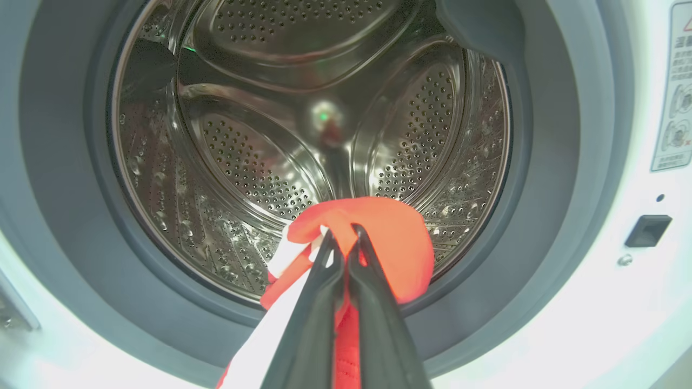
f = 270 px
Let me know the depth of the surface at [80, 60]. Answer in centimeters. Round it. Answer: The camera is 16 cm from the surface at [80, 60].
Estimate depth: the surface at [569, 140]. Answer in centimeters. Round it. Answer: Around 13 cm.
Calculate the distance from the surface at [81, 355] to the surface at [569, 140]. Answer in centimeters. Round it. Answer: Somewhere around 35 cm.
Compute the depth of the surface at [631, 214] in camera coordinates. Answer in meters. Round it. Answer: Somewhere near 0.15 m.
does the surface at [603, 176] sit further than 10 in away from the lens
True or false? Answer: false
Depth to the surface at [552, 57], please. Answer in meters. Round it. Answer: 0.11 m, roughly.
